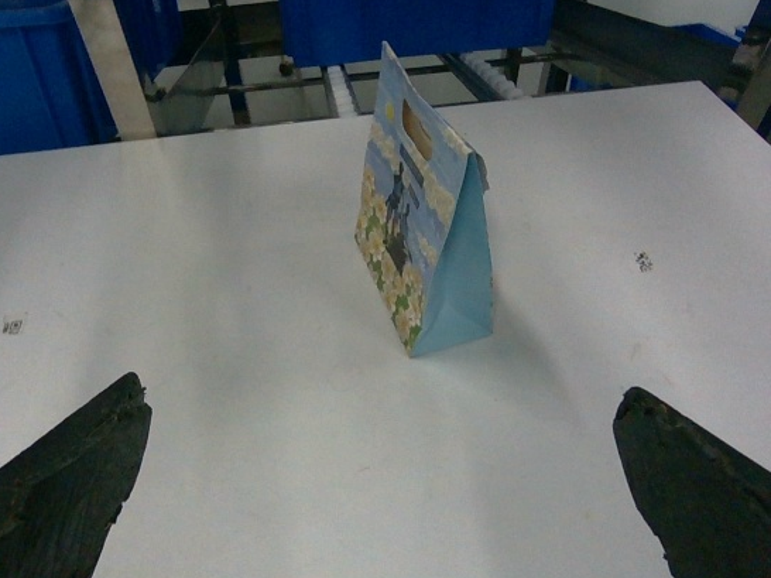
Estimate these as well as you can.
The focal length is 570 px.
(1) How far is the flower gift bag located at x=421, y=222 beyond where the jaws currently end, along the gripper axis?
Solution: 21.1 centimeters.
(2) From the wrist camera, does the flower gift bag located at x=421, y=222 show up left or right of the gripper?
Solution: For the flower gift bag located at x=421, y=222, it's right.
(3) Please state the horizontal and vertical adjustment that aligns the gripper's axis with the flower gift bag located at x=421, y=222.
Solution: To center the flower gift bag located at x=421, y=222 on the tool axis, the gripper moves 4.2 centimeters to the right and 6.8 centimeters down.
